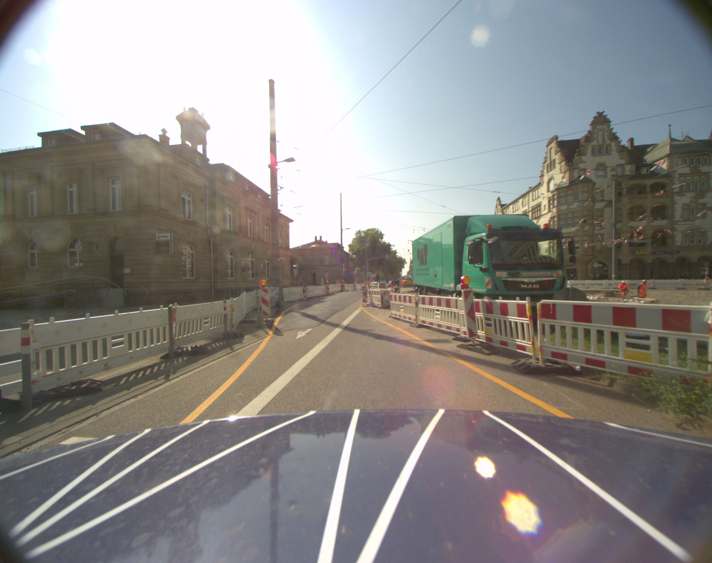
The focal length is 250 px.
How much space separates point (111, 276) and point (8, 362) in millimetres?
18039

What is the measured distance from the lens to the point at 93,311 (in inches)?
530

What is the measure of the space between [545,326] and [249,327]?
8878 mm

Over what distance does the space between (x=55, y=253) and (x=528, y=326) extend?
2626cm

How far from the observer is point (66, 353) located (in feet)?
12.2

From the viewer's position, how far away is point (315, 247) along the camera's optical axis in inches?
2509

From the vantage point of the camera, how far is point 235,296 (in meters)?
22.2

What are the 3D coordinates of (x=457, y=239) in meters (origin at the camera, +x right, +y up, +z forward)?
(3.29, 1.48, 8.22)

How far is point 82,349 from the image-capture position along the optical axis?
12.9 feet

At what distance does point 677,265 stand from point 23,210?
71024 millimetres

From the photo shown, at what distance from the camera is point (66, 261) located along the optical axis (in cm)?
1687

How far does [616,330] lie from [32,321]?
756 inches

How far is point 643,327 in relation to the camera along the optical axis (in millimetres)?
2981

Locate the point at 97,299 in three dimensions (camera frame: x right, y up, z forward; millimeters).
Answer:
(-14687, -844, 14109)

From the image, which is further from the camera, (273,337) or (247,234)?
(247,234)

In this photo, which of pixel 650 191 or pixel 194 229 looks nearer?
pixel 194 229

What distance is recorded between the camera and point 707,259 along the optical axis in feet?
110

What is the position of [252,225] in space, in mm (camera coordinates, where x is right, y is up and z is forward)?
(-11042, 6122, 26245)

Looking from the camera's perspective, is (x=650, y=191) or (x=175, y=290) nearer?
(x=175, y=290)

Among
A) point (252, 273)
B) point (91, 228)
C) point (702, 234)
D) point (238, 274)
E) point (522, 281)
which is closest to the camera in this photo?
point (522, 281)

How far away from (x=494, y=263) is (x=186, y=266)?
793 inches

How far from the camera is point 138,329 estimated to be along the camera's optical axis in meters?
4.76

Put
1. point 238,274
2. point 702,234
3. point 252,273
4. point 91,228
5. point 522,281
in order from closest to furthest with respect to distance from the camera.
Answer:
point 522,281 < point 91,228 < point 238,274 < point 252,273 < point 702,234
